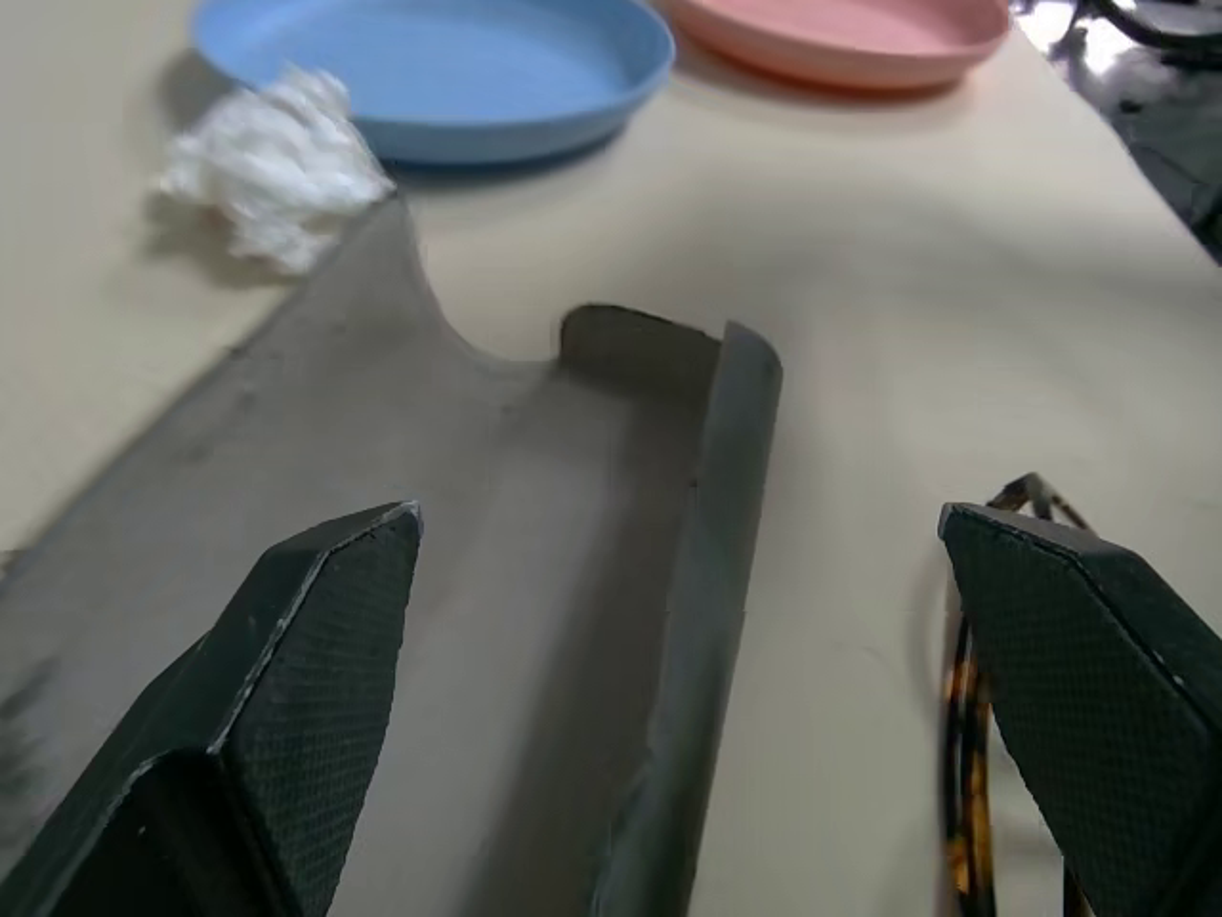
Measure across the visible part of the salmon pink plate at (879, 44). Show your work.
Real size ≈ 14.5 cm
Opposite edges: (707, 44), (999, 44)
Apparent size = 999 − 707 = 292 px
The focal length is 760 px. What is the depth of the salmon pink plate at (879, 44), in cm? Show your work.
Depth = focal length × real size / apparent size = 760 × 14.5 / 292 = 37.7 cm
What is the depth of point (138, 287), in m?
0.217
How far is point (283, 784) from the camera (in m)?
0.063
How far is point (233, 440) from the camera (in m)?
0.176
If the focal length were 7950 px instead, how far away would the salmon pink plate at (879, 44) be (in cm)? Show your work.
Depth = focal length × real size / apparent size = 7950 × 14.5 / 292 = 394.8 cm
